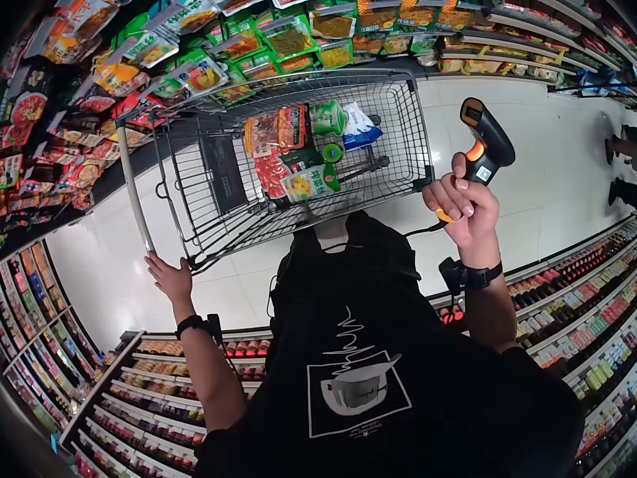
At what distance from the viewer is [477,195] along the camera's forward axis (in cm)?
25.8

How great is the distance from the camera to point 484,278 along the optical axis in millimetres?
325

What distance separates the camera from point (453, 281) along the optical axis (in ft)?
1.204

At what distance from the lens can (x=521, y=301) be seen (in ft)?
4.112

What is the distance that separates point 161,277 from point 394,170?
870 millimetres

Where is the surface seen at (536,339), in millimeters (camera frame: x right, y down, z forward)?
(1360, 634, 965)

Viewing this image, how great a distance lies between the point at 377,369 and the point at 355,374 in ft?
0.088

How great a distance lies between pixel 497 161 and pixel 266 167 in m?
0.833

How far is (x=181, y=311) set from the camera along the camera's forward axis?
1.603 ft

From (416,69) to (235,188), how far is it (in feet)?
3.798

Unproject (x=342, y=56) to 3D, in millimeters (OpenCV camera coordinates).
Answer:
(89, -760, 809)

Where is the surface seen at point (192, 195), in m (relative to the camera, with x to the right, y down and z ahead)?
(-0.367, -0.126, 0.633)

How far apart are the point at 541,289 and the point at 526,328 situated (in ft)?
1.573

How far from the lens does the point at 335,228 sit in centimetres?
142.2

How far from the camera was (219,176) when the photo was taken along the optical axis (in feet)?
2.400

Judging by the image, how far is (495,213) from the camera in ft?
0.880

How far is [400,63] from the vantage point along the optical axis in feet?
3.322
